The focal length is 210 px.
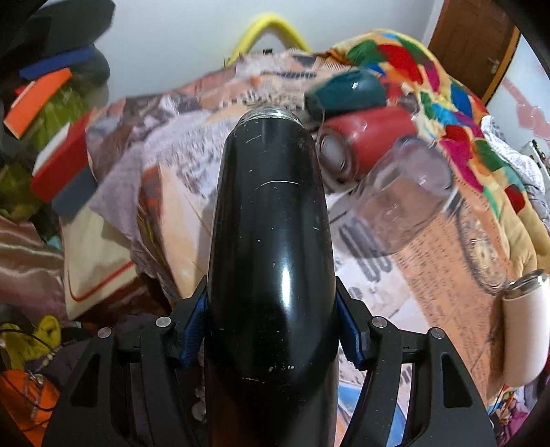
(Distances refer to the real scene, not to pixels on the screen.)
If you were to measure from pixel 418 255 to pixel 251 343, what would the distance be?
0.580 feet

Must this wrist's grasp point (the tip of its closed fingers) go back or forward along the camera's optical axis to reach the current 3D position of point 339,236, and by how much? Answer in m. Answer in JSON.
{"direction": "forward", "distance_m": 0.045}

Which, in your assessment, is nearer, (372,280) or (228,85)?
(372,280)

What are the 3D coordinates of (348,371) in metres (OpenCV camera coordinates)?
(0.062, 0.112, 0.129)

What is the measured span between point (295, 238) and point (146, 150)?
26.6 cm

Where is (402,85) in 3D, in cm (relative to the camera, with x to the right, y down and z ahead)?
(30.1, -32.0, 32.6)

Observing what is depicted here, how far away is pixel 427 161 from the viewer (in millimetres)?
107

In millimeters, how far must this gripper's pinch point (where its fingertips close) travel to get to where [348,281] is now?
70

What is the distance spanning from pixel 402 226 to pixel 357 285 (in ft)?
0.193

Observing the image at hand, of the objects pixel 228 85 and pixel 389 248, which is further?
pixel 228 85

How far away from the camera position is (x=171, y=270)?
16.9cm

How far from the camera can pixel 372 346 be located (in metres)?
0.064

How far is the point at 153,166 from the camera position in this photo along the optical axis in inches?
8.59

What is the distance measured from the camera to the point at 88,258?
37.9 cm

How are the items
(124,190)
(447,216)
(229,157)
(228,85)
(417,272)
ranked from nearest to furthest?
(229,157), (417,272), (447,216), (124,190), (228,85)

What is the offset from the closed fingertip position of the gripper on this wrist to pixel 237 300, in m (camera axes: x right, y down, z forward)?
(-0.013, -0.008, -0.051)

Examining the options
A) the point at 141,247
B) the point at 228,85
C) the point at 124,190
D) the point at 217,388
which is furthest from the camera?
the point at 228,85

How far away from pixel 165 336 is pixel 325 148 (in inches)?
7.38

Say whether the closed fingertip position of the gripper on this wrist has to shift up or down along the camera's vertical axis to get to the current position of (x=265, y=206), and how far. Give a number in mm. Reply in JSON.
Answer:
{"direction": "up", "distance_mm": 45}

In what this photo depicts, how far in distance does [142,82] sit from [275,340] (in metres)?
1.242

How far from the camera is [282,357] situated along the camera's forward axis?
6.6 centimetres

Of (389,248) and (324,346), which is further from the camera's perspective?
(389,248)

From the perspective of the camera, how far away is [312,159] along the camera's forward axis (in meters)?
0.114

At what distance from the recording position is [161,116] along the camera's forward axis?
1.087 ft

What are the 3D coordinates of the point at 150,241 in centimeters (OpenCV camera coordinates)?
(-15.0, 1.8, 23.9)

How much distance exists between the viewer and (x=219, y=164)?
0.211 meters

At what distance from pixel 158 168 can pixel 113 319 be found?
39.9cm
